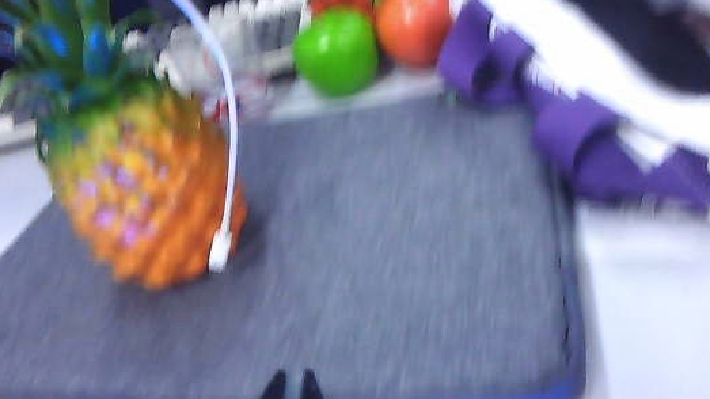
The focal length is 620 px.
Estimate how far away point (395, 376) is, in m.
0.27
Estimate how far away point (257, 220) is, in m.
0.41
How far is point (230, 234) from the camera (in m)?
0.38
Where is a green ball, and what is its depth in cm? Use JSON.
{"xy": [337, 49], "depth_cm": 54.6}
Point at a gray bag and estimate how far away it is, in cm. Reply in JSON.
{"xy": [398, 253], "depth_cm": 34.0}
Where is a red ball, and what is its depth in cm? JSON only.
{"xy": [414, 21], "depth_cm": 53.8}
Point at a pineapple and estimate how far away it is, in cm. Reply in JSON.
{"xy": [141, 171], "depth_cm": 34.3}
